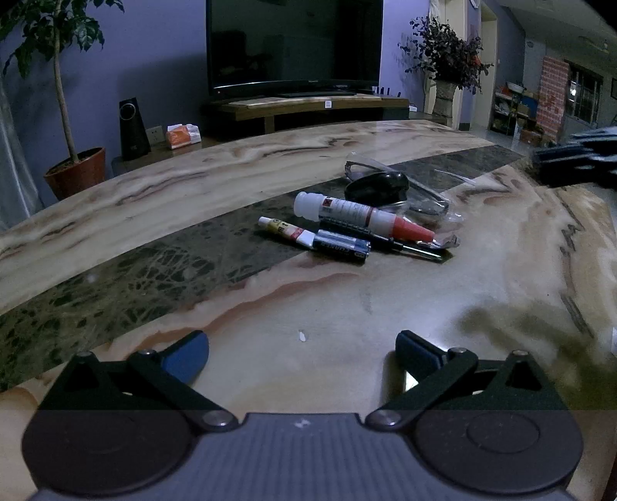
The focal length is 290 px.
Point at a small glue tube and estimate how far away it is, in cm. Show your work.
Position in the image: (309, 205)
Opposite edges: (294, 202), (434, 234)
Size in pixels = sqrt((434 - 294)**2 + (234 - 202)**2) = 144 px
Real size ~ 12.6 cm
Depth = focal length * real size / size in pixels = 290 * 12.6 / 144 = 25.4 cm
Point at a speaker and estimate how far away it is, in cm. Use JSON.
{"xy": [134, 140], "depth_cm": 91.3}
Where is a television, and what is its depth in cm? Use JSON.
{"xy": [270, 47], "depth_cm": 99.5}
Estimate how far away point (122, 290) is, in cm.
19.2
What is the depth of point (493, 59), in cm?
272.6
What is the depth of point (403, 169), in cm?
39.1
